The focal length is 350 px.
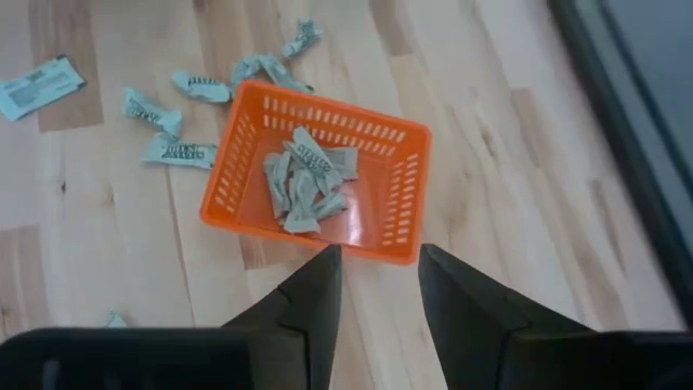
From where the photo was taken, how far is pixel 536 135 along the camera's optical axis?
0.373 m

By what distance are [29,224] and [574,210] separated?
0.481 meters

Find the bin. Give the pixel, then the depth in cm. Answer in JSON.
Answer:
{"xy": [406, 179], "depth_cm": 29.4}

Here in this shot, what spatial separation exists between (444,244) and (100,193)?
292 mm

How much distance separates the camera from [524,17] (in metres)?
0.415

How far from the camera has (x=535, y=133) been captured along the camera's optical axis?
0.374 meters

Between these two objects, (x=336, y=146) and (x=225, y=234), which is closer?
(x=225, y=234)

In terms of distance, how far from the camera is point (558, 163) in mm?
370

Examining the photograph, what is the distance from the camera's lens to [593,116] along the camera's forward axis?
396 millimetres

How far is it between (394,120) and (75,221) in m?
0.259

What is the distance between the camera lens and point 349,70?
349 millimetres

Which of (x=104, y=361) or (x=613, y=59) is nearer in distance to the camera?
(x=104, y=361)

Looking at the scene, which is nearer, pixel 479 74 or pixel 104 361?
pixel 104 361

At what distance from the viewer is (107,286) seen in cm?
26.1

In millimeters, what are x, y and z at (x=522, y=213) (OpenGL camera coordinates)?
(172, -15, -346)

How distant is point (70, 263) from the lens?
0.260m

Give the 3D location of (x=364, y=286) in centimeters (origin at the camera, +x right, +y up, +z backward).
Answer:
(1.4, -7.5, -29.8)

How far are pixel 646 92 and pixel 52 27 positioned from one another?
61.7 cm
